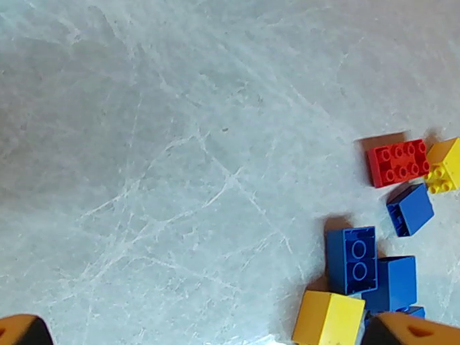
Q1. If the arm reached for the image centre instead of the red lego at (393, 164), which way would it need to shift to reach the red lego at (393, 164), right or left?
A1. Right

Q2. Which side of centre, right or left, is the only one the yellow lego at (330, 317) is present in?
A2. Right

